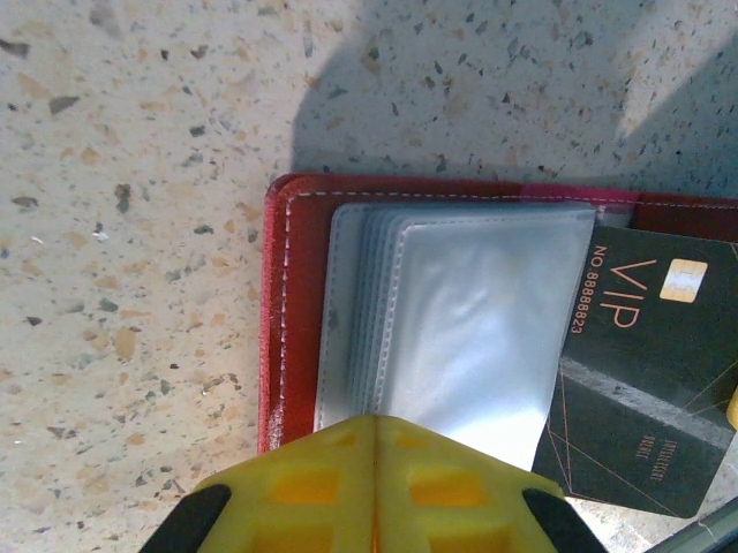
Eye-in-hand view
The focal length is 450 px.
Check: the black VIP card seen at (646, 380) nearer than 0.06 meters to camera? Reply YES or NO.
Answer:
NO.
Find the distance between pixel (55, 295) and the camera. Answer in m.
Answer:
0.068 meters.
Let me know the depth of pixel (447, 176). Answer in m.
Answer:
0.095 meters.
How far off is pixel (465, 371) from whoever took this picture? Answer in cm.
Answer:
9.7 centimeters.
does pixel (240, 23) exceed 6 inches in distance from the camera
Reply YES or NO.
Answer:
NO.
